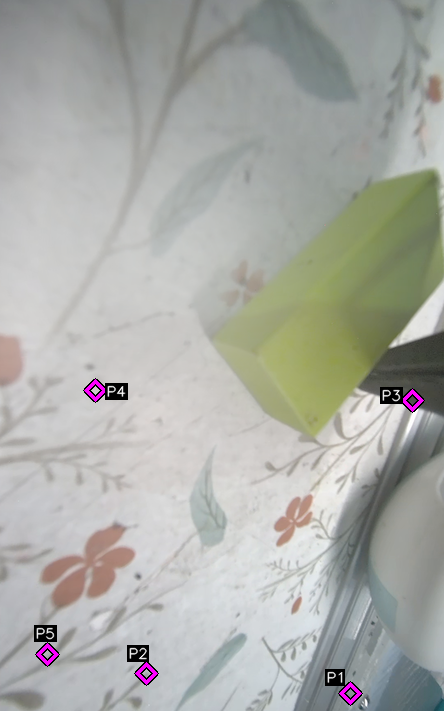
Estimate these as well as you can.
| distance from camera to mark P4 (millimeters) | 51 |
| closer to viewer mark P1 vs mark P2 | mark P2 |
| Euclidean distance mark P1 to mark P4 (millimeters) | 279 |
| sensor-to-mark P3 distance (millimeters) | 69 |
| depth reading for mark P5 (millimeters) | 56 |
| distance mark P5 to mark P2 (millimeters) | 34 |
